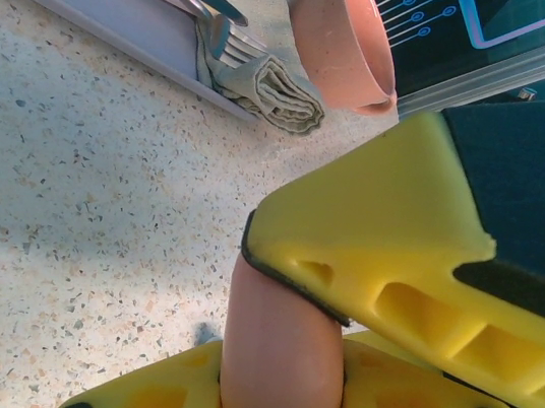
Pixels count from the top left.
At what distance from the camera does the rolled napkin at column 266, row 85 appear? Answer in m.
0.241 m.
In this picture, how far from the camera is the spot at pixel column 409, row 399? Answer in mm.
Estimated at 65 mm.
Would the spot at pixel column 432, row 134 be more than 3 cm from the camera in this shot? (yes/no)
yes
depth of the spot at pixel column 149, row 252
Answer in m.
Depth: 0.191 m.
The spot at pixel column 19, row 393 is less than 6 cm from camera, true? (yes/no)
no
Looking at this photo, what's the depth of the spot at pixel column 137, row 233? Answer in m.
Estimated at 0.187 m.
